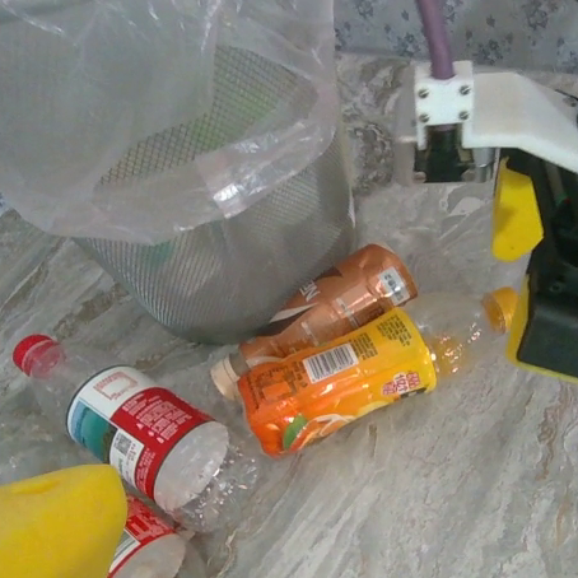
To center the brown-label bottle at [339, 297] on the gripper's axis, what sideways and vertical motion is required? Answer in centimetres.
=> Aligning the claw with the brown-label bottle at [339, 297] in gripper coordinates takes 2.2 cm left and 7.7 cm down.
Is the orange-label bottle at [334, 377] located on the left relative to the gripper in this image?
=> yes
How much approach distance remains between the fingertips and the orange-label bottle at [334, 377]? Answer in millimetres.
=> Roughly 200 mm.
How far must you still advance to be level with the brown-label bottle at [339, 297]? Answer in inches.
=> 10.1 in or so.
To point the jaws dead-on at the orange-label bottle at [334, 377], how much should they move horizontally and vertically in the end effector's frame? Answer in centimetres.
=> Move the gripper 2.3 cm left and 10.7 cm down.
